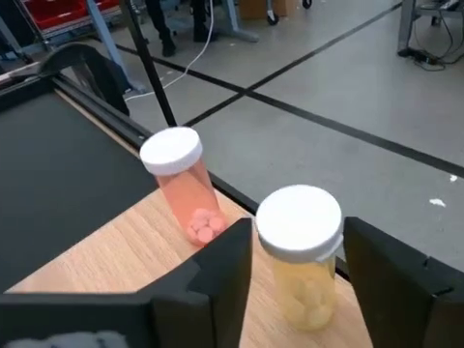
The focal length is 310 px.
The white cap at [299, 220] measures 2.7cm across.
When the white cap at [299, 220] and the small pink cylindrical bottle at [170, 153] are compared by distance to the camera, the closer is the white cap.
